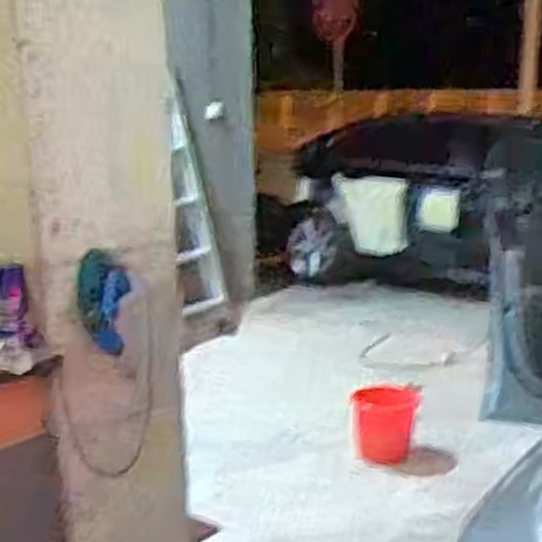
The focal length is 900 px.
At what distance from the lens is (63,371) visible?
6.845ft

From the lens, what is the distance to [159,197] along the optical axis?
2221 mm

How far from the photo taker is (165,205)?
7.372 ft

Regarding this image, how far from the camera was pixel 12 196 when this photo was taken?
2.03 m

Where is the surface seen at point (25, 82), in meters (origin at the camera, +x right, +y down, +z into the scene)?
(-0.524, -0.392, 1.964)

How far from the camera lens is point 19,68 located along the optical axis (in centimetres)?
198.1

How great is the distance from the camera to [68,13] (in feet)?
6.48

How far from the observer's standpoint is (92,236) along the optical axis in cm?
209.3

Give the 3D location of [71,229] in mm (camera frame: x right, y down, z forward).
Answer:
(-453, -87, 2039)

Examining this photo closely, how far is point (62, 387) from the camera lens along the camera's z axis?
209.4cm

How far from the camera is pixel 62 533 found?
2.21 metres

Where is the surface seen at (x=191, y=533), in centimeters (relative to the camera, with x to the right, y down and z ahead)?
(-22.8, 75.1, 248.5)
